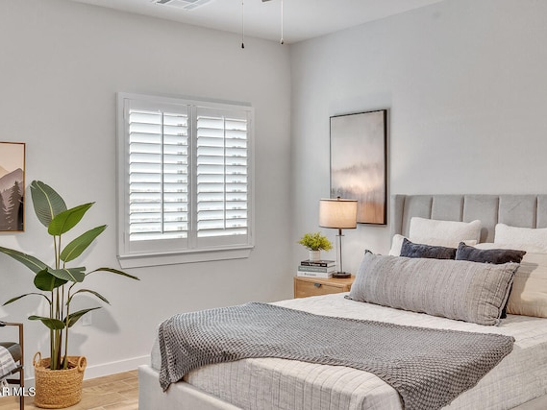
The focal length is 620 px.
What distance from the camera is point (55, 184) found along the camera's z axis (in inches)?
170

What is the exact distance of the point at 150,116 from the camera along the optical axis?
15.5 ft

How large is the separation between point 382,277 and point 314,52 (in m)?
2.51

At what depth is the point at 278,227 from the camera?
5.60 metres

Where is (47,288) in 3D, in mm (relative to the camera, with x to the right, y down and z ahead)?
(-1404, 520, 3843)

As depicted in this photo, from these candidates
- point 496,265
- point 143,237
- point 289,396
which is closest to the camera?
point 289,396

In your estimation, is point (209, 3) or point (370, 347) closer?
point (370, 347)

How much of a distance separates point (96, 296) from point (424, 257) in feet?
7.30

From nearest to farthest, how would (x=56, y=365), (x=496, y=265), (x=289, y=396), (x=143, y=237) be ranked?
(x=289, y=396), (x=496, y=265), (x=56, y=365), (x=143, y=237)

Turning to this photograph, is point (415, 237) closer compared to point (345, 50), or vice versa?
point (415, 237)

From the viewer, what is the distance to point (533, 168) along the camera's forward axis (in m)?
3.82

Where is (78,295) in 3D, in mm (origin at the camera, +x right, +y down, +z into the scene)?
(-1400, 648, 4437)

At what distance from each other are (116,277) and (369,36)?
107 inches

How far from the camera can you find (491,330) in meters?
2.97

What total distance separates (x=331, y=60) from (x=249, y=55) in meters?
0.71

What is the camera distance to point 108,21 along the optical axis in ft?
14.9

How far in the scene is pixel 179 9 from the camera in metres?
4.51

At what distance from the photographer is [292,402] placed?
241 cm

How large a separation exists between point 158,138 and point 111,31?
2.80 feet

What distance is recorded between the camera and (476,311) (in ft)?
10.2

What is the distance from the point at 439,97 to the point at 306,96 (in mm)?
1428

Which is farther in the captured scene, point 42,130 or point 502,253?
point 42,130

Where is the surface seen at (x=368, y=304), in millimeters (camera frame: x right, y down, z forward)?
(568, 597, 3688)
